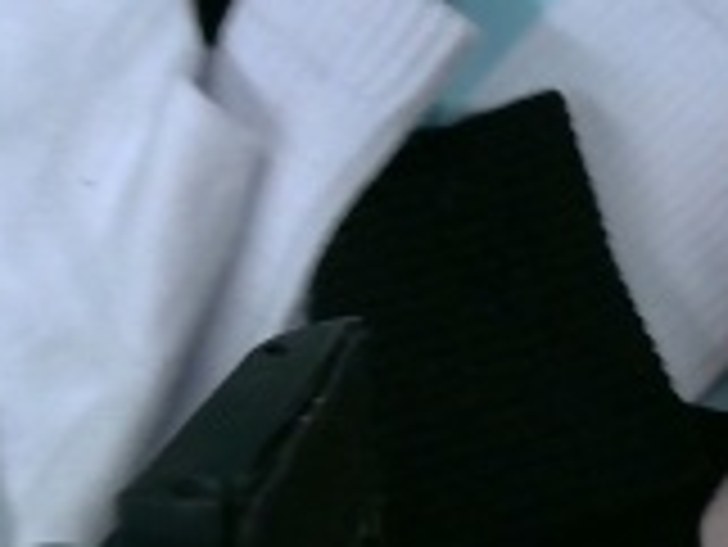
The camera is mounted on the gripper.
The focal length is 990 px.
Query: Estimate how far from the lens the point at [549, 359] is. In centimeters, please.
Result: That's 15.6 centimeters.
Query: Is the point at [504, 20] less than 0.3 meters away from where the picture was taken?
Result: yes
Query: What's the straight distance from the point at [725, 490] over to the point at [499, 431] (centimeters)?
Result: My estimate is 3.8 centimeters.
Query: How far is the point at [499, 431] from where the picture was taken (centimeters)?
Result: It's roughly 15.4 centimeters from the lens.
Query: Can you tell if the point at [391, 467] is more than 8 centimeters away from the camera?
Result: yes
